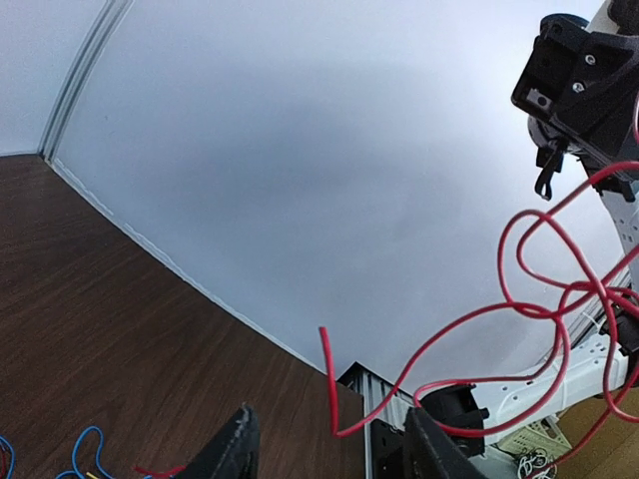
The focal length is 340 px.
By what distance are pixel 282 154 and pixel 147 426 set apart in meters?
0.385

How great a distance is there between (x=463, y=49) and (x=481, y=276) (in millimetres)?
358

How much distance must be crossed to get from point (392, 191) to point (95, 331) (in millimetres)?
420

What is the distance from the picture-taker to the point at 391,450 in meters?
0.397

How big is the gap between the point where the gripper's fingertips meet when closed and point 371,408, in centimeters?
43.6

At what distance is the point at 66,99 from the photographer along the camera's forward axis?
43.6 cm

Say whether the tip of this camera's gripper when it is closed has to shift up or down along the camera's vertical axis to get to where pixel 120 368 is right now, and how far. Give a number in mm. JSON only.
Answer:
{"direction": "down", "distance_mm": 62}

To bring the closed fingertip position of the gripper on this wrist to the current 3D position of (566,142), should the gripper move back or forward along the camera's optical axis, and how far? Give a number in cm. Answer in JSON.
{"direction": "forward", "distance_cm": 8.1}

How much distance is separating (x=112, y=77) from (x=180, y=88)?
0.148 metres

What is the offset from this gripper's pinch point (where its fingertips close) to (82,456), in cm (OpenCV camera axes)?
(-18.7, 10.4, 8.1)

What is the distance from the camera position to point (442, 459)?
0.204 ft

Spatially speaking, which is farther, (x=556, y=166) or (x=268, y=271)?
(x=268, y=271)

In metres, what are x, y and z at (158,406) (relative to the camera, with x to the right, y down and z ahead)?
(-0.159, 0.147, 0.265)

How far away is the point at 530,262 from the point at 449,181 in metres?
0.204

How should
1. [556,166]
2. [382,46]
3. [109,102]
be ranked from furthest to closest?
[109,102] > [382,46] > [556,166]

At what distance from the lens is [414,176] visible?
468 mm

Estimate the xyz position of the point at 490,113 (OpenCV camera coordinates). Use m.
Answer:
(0.244, -0.205, 0.436)

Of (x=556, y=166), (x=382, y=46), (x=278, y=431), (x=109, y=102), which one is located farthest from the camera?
(x=109, y=102)

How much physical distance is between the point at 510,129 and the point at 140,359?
1.888 feet

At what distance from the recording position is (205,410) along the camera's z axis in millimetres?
298

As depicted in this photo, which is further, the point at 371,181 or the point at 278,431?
the point at 371,181

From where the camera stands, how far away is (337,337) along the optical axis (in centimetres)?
54.3

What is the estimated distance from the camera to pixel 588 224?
468 mm

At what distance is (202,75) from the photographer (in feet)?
1.452

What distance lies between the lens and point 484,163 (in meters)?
0.457

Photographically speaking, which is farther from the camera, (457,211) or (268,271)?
(268,271)

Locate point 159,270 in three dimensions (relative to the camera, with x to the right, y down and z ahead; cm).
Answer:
(-24.0, 3.0, 43.7)
